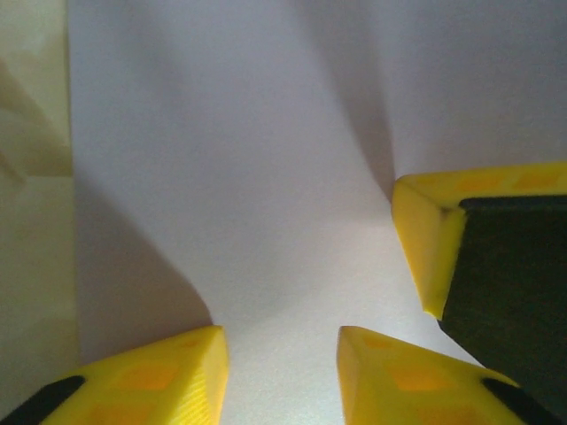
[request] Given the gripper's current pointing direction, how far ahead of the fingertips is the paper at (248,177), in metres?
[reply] 0.015 m
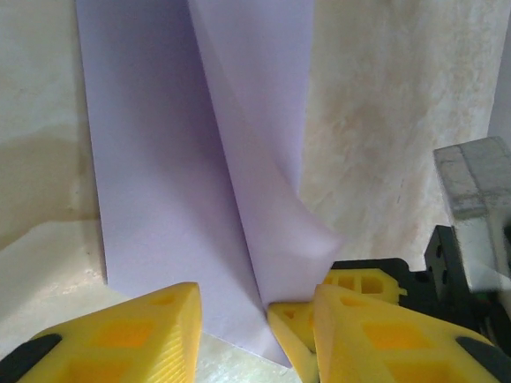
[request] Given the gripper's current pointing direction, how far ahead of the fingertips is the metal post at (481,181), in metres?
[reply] 0.028 m
